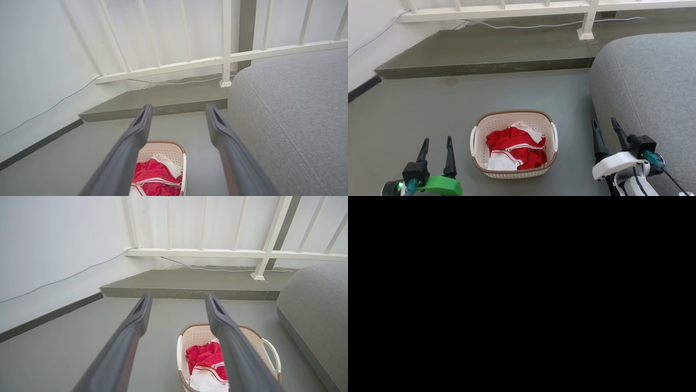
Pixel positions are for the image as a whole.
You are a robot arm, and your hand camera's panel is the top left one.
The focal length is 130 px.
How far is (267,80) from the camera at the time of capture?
345 mm

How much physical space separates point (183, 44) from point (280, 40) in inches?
23.00

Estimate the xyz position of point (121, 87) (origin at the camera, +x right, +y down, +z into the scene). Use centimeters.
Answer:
(-41.7, -7.6, 103.8)

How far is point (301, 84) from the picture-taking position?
0.928 feet

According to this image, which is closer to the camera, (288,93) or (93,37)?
(288,93)

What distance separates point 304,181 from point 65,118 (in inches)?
45.10

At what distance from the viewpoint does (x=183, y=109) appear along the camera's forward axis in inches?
31.56

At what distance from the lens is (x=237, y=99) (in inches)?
16.47

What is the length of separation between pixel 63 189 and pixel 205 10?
120.5cm

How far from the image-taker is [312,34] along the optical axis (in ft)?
2.20

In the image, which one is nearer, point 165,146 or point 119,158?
point 119,158

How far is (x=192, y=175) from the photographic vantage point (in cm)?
49.6

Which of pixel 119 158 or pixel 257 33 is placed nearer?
pixel 119 158

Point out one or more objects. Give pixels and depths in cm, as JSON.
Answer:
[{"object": "basket", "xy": [168, 151], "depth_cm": 50.8}]

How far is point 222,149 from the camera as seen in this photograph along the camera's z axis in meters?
0.08

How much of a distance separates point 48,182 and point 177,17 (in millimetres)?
1152

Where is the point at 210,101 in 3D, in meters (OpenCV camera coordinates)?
(0.202, 0.023, 0.748)

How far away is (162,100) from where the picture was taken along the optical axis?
85.3cm
